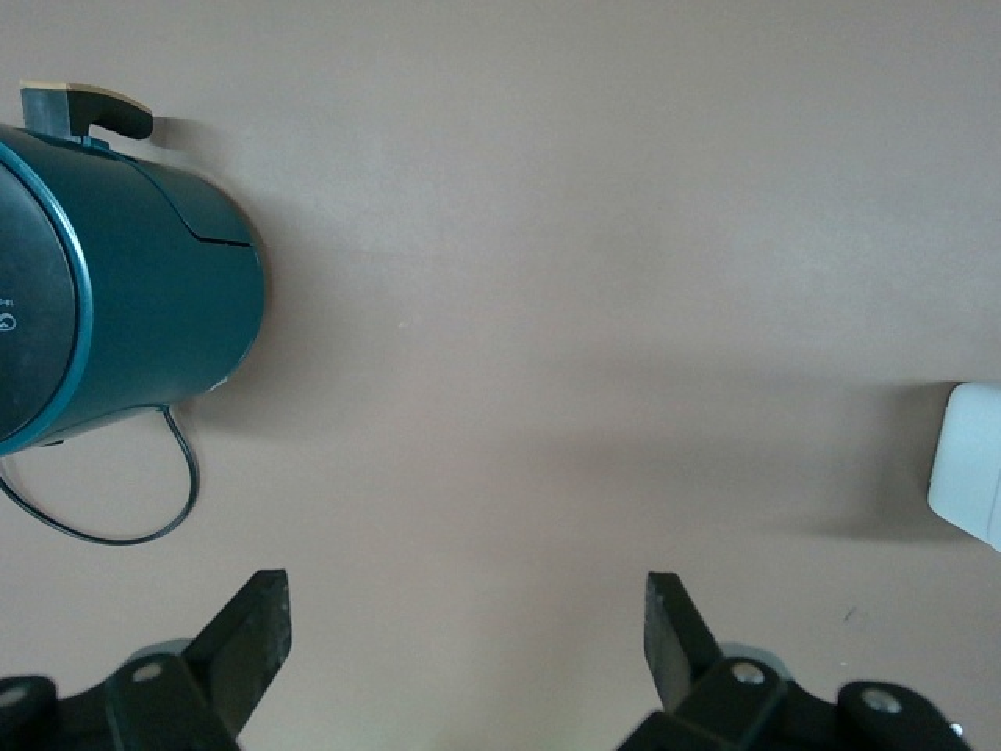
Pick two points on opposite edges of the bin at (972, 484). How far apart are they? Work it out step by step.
Physical span ≈ 14.1 cm
Edges: (964, 384), (964, 531)
Apparent span = 531 - 384 = 147 px
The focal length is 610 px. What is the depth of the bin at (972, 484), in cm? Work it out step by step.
Distance = focal length * physical span / apparent span = 610 * 14.1 / 147 = 58.5 cm
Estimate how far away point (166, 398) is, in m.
0.495
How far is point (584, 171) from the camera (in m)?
0.580
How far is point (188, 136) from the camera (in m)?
0.579
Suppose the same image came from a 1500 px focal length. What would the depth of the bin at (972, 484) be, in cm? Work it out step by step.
Distance = focal length * physical span / apparent span = 1500 * 14.1 / 147 = 143.9 cm
